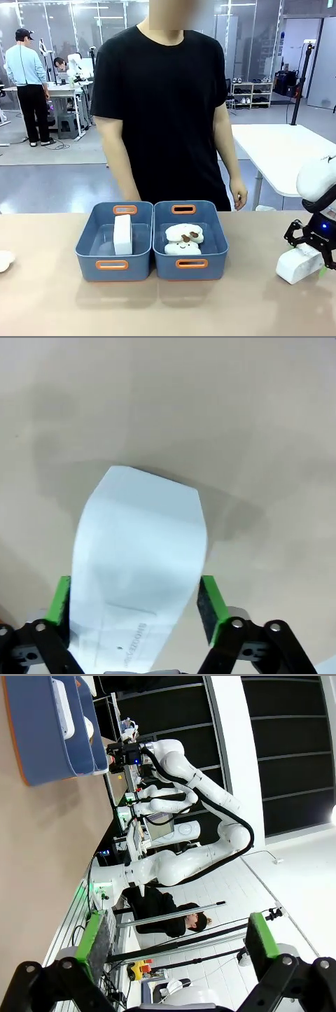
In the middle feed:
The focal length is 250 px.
### By how much does the camera's distance to point (x=334, y=539) exceed its distance to point (x=190, y=378)? A rough figure will do.
Point (x=334, y=539) is more remote from the camera than point (x=190, y=378) by 37 millimeters.

### the depth at point (x=58, y=561)? A rough figure will do.
The range from the camera to point (x=58, y=561) is 181 millimeters.

### What's the depth of the clock at (x=140, y=541) in this frame? A rough figure will do.
The scene depth at the clock at (x=140, y=541) is 85 millimeters.

### Find which of point (x=145, y=582) and point (x=197, y=488) lies farther from the camera.
Between point (x=145, y=582) and point (x=197, y=488), the more distant from the lens is point (x=197, y=488).

### How far off is point (x=7, y=353) from whoever took this picture? A rough figure will do.
Point (x=7, y=353) sits 112 millimeters from the camera.

### camera to point (x=173, y=657) distance pls
A rough figure will do.
Point (x=173, y=657) sits 232 millimeters from the camera.

### So how far is the clock at (x=140, y=541) from point (x=190, y=378)? A rough figure will do.
The Euclidean distance from the clock at (x=140, y=541) to point (x=190, y=378) measures 87 millimeters.

### What is the distance between point (x=145, y=582) and point (x=197, y=488), measured point to point? A rough figure will do.
The estimated distance from point (x=197, y=488) to point (x=145, y=582) is 75 millimeters.

